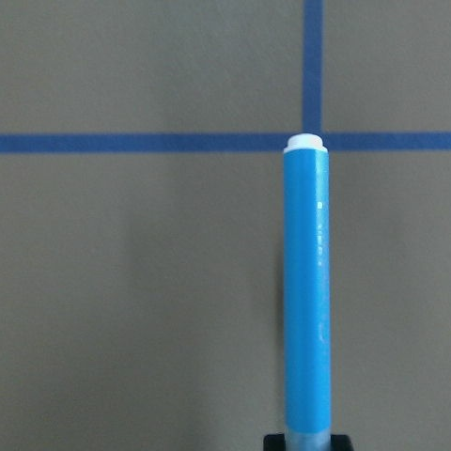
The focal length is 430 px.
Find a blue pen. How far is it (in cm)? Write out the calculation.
Location: (304, 154)
Endpoints: (284, 292), (328, 292)
Size in pixels = 328 - 284 = 44 px
Real size: about 1.5 cm
Distance = focal length * real size / size in pixels = 430 * 1.5 / 44 = 14.7 cm
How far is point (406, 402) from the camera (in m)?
0.229
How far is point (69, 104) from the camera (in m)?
0.216
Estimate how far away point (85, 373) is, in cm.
21.7
